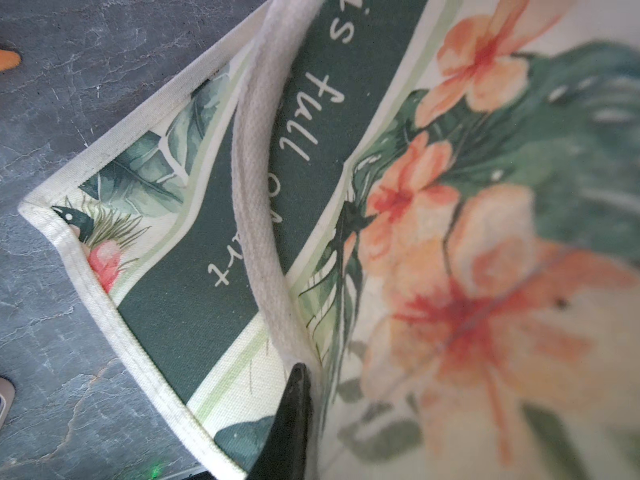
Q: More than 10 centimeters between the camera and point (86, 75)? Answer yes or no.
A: yes
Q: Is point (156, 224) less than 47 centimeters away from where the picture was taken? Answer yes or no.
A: yes
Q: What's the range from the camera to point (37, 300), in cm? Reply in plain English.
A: In camera coordinates, point (37, 300) has a depth of 23.7 centimeters.
